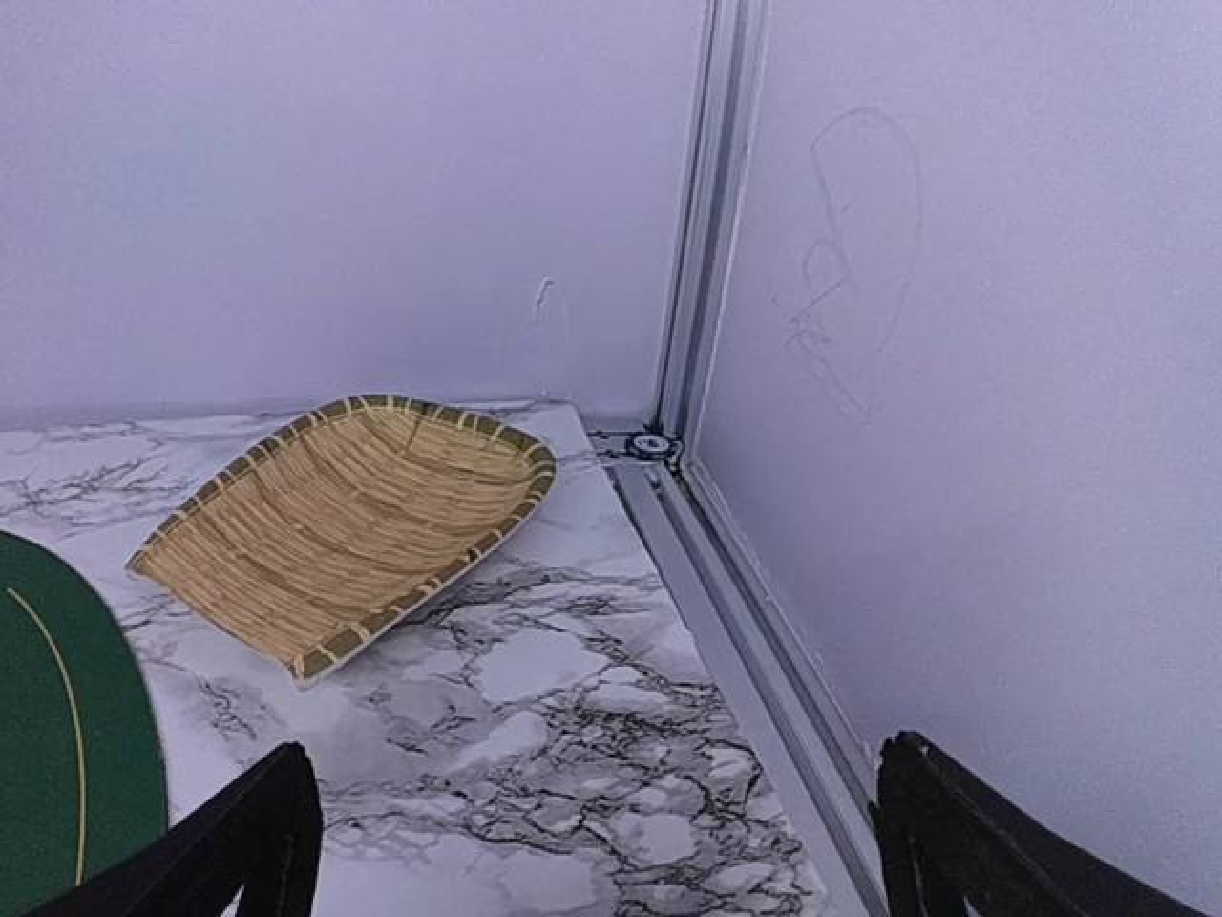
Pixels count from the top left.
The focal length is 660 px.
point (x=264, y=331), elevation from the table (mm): 60
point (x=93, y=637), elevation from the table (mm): 0
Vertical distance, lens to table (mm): 220
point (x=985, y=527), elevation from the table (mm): 95
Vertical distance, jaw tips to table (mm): 129
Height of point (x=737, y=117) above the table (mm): 225
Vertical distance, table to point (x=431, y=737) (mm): 0
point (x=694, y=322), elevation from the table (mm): 70
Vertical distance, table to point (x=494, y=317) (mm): 64
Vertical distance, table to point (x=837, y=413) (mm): 84
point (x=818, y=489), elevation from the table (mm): 38
